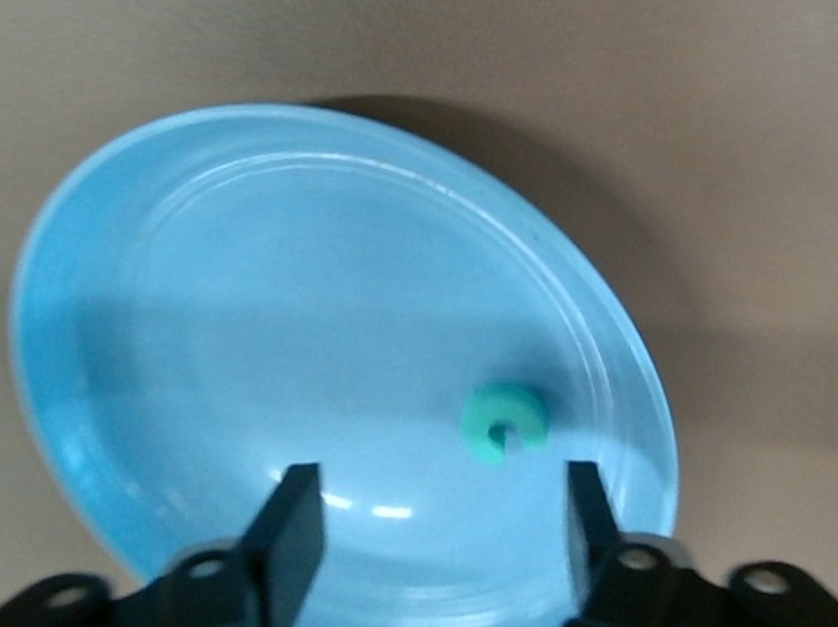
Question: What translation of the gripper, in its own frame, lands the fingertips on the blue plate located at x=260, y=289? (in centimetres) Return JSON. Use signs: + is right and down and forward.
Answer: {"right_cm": -5.7, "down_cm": -4.2, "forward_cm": 4.5}

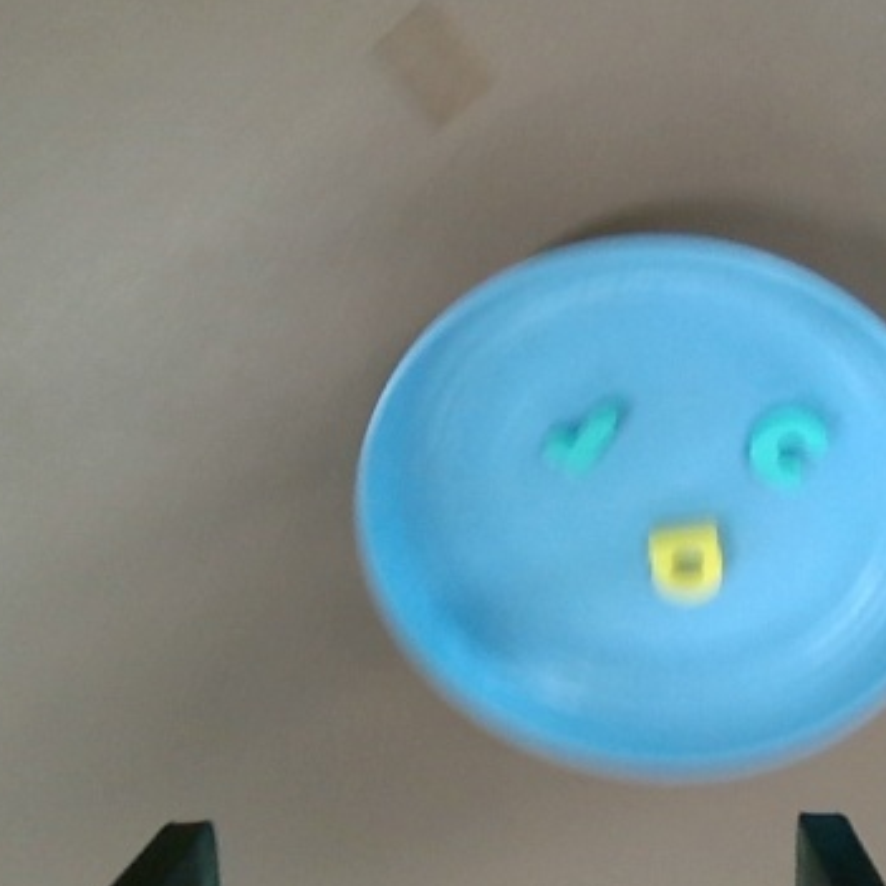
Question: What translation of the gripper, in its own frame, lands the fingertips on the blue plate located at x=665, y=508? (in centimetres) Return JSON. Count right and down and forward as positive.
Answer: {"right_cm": 4.0, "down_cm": -3.4, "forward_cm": 17.2}

